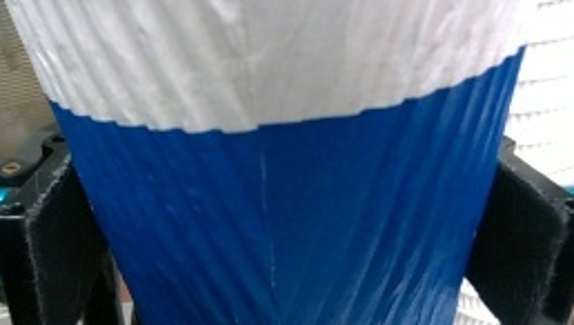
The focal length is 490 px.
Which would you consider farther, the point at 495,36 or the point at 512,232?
the point at 512,232

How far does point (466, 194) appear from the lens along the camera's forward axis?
75 mm

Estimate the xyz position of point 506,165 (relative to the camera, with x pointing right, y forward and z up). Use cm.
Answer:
(3.9, 9.1, -0.1)

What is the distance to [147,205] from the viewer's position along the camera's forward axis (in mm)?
64

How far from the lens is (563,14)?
201 mm

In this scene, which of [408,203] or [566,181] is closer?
[408,203]

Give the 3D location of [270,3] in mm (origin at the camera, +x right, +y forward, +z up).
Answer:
(-2, 48, 15)

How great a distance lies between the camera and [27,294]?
0.07 m

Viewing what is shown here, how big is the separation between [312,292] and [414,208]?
0.71 inches

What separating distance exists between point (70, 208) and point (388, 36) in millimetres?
61

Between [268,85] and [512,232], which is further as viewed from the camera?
[512,232]

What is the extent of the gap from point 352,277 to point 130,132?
1.41 inches

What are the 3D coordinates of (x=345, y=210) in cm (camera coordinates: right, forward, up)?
(0.7, 6.2, -0.6)

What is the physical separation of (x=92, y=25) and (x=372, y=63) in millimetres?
31

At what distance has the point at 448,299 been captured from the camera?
0.09 metres

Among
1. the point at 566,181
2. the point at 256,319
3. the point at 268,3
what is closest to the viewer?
the point at 268,3

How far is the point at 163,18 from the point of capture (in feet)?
0.16

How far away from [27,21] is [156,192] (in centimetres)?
2.7

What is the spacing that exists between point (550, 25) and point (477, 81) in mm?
165

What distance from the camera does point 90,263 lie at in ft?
0.30

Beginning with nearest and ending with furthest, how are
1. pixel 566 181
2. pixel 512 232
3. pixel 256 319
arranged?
pixel 256 319 < pixel 512 232 < pixel 566 181

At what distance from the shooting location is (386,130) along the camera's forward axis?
5.8cm

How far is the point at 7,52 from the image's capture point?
2.30 meters
